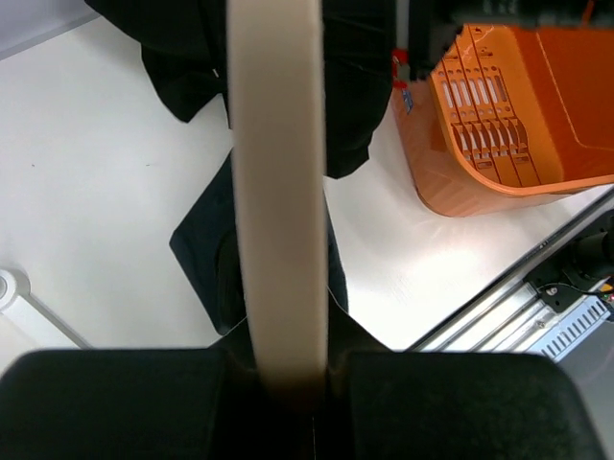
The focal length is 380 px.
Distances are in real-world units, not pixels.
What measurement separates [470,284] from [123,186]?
52.8 cm

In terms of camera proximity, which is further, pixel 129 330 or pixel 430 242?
pixel 430 242

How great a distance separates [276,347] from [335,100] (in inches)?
17.22

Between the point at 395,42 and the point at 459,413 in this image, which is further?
the point at 395,42

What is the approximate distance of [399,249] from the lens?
55.1 centimetres

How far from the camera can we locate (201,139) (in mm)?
569

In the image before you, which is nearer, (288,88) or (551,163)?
(288,88)

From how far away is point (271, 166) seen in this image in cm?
4.9

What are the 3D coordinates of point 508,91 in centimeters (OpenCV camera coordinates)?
(33.2, -23.5, 61.3)

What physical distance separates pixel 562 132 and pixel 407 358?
0.67m

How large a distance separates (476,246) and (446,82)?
0.27 meters

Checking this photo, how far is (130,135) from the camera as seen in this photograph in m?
0.56

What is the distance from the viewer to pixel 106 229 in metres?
0.53

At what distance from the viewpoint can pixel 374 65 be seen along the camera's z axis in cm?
20.3

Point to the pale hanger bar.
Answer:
[276,172]

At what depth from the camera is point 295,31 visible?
0.05 m

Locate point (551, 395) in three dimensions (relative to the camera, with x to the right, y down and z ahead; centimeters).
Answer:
(2.1, 1.4, 3.1)

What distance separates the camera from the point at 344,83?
0.43 metres
